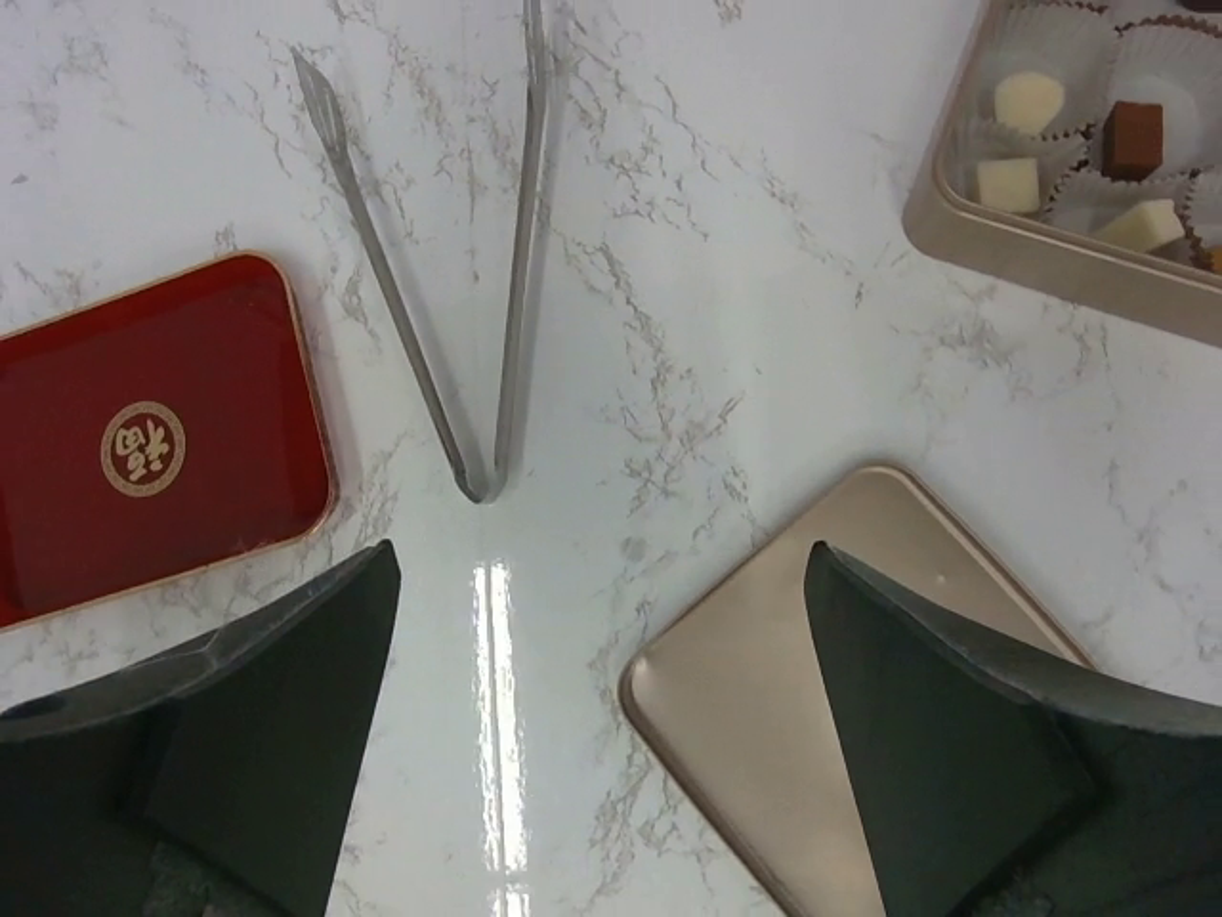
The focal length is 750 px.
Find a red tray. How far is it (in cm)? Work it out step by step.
Position in the image: (163, 447)
Edges: (100, 304), (180, 574)
Span in the image = √((180 − 100)² + (574 − 304)²) = 282 px
Actual span ≈ 16.4 cm
Depth = focal length × actual span ÷ span in the image = 750 × 16.4 ÷ 282 = 43.6 cm
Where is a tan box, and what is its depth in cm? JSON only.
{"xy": [1173, 297], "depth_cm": 32.3}
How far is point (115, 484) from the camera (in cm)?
43.2
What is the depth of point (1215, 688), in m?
0.341
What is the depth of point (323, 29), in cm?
44.3
